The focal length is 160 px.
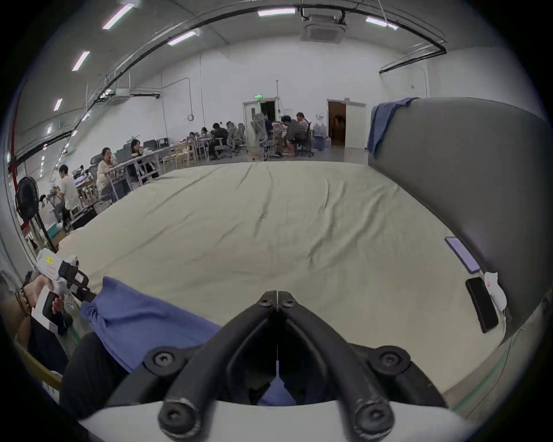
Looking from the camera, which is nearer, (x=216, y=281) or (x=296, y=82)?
(x=216, y=281)

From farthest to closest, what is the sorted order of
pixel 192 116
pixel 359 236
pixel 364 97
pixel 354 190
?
pixel 192 116
pixel 364 97
pixel 354 190
pixel 359 236

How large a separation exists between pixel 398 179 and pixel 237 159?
14.172 ft

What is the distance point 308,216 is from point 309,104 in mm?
6911

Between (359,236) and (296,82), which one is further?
(296,82)

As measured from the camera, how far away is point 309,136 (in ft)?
12.918

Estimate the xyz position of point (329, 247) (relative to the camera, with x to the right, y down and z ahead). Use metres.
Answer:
(0.129, 0.065, 0.383)

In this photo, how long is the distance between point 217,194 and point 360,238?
62.3 cm

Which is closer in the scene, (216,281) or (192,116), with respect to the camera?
(216,281)

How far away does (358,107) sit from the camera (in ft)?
16.879

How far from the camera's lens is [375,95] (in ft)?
15.343

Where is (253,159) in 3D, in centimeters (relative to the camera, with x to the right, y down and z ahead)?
(-59.9, -162.1, 408.6)

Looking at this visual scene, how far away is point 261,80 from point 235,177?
687.5 centimetres

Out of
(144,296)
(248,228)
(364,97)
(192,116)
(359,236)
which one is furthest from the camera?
(192,116)

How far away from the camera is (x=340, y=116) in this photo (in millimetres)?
5563

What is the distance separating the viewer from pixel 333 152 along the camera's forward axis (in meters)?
5.065

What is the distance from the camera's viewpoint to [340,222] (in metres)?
0.478

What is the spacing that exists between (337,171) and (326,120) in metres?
6.298

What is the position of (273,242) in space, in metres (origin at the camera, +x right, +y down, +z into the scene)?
(-0.007, 0.054, 0.416)

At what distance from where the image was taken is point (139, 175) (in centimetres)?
140.3

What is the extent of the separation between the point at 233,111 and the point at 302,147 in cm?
406.9

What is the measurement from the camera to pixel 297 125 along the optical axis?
3.719 metres

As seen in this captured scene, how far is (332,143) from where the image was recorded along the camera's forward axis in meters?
6.364
